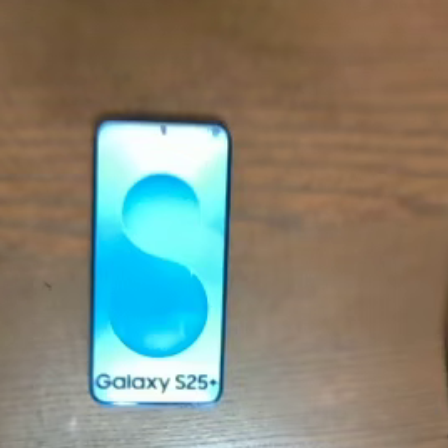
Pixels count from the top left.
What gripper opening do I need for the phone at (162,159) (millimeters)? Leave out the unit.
73
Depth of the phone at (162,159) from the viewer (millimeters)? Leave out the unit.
295
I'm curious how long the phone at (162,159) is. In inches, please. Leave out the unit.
6.1
